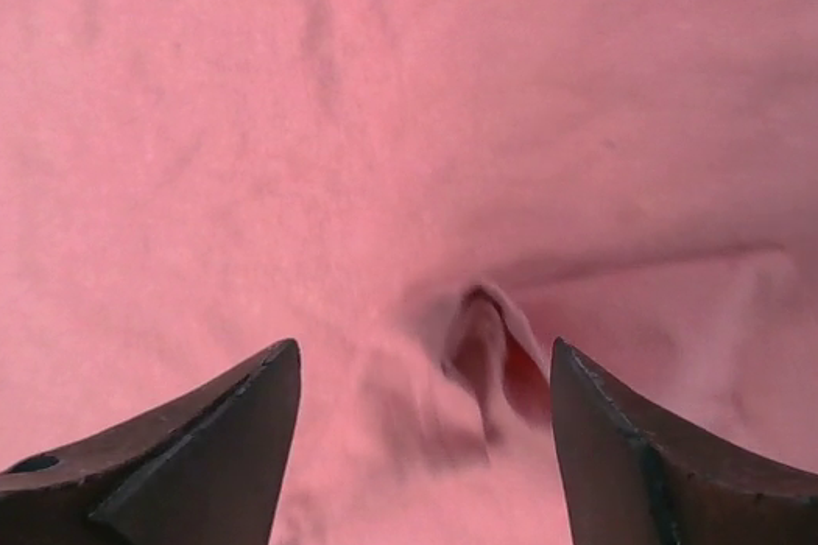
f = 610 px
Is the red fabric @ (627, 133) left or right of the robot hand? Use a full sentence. Relative to my fingers, the red fabric @ (627, 133) is on my right.
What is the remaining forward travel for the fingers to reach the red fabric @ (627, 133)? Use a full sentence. For the fingertips to be even with the red fabric @ (627, 133), the arm must advance 7.9 centimetres.
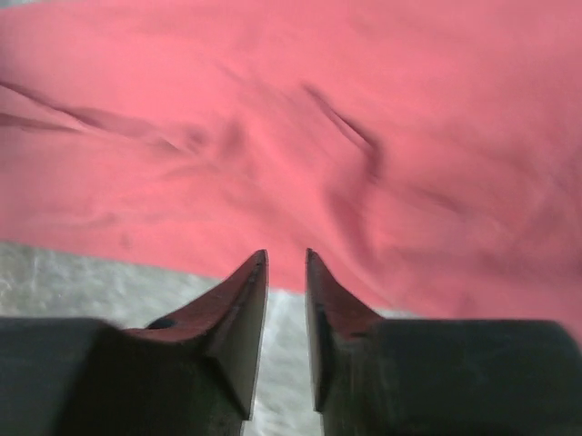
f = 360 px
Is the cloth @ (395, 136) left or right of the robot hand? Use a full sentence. Relative to my fingers, the cloth @ (395, 136) is on my right.
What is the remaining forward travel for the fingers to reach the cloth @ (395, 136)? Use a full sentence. For the fingertips to be even with the cloth @ (395, 136), the arm must advance 9.9 centimetres.
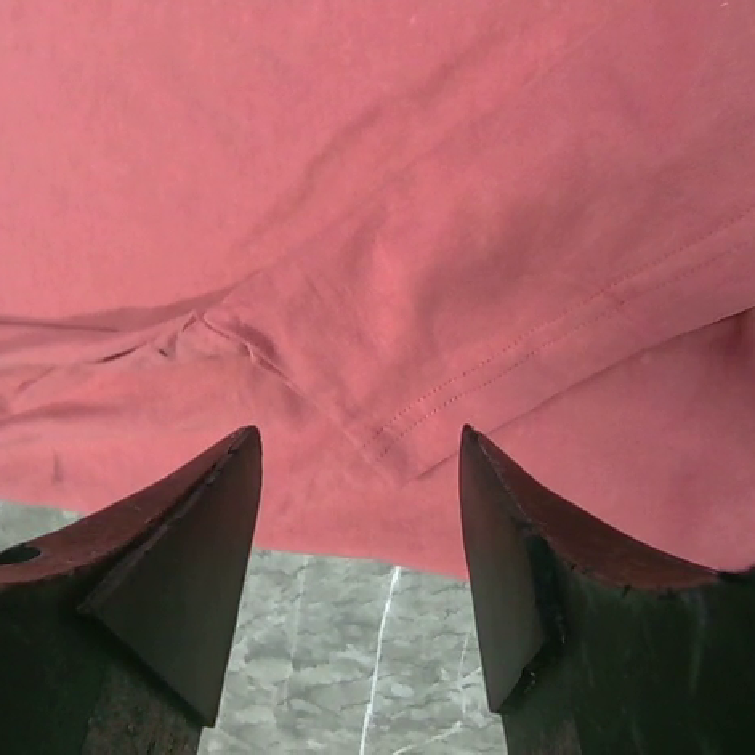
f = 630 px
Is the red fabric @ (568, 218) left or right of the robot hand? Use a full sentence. Relative to my fingers, the red fabric @ (568, 218) is on my right.
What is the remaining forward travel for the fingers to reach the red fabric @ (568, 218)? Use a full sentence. For the fingertips to be even with the red fabric @ (568, 218), the arm must advance 7.6 centimetres.
